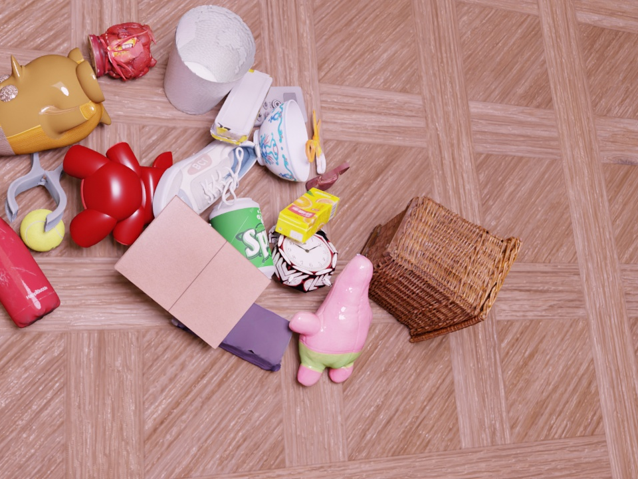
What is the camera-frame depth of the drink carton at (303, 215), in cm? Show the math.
Edges: (283, 235), (329, 193)
Real span across the line of sight ≈ 10.8 cm
Span in the image = sqrt((329 - 283)^2 + (235 - 193)^2) = 62 px
Focal length ≈ 610 px
Distance = focal length * real span / span in the image = 610 * 10.8 / 62 = 106.3 cm
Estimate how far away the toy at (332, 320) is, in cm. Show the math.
Edges: (347, 264), (345, 380)
Real span across the line of sight ≈ 19.5 cm
Span in the image = sqrt((347 - 345)^2 + (380 - 264)^2) = 116 px
Distance = focal length * real span / span in the image = 610 * 19.5 / 116 = 102.5 cm
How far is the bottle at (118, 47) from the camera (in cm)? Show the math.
Edges: (88, 41), (154, 41)
Real span across the line of sight ≈ 11.1 cm
Span in the image = 154 - 88 = 66 px
Distance = focal length * real span / span in the image = 610 * 11.1 / 66 = 102.6 cm
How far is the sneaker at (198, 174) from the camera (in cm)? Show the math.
Edges: (155, 216), (250, 141)
Real span across the line of sight ≈ 19.7 cm
Span in the image = sqrt((250 - 155)^2 + (216 - 141)^2) = 121 px
Distance = focal length * real span / span in the image = 610 * 19.7 / 121 = 99.3 cm
